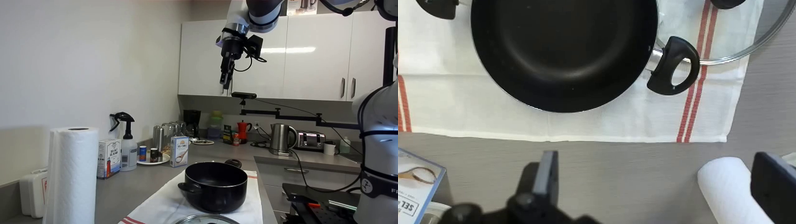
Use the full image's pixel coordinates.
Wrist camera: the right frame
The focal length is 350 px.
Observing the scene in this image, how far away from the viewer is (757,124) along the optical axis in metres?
0.674

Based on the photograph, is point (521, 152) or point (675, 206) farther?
point (675, 206)

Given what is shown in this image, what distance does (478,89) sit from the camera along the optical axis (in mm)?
596

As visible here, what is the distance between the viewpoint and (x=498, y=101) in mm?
610

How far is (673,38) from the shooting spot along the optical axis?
1.608 feet

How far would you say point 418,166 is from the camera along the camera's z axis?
630mm

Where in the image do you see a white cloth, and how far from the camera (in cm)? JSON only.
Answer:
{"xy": [519, 126], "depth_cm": 63.7}

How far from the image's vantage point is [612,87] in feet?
1.785

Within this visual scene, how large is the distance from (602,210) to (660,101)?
0.272 metres

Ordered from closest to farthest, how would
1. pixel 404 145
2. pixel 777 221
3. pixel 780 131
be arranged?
pixel 777 221
pixel 404 145
pixel 780 131

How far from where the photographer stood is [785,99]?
0.654 m

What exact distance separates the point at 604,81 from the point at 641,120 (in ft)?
0.398

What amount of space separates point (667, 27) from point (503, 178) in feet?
1.365

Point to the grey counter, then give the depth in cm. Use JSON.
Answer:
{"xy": [783, 105], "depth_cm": 66.0}

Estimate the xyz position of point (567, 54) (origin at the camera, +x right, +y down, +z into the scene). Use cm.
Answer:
(-4.9, -9.4, 58.7)

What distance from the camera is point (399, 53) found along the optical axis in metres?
0.548

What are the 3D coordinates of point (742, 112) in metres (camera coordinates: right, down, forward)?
(0.267, 0.001, 0.659)

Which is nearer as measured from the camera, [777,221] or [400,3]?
[777,221]

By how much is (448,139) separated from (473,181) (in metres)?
0.103
